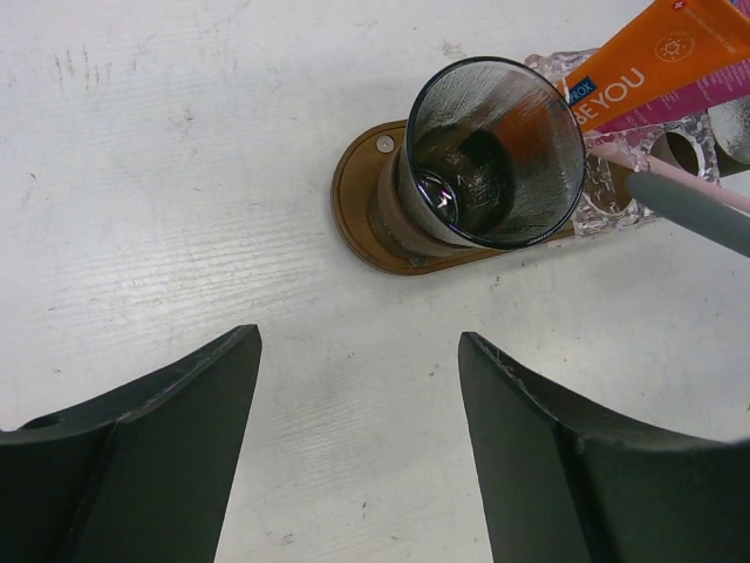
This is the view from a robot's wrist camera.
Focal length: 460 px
Q: From fingertips to the orange toothpaste, what's the distance? Reply in plain English.
A: About 18.1 cm.
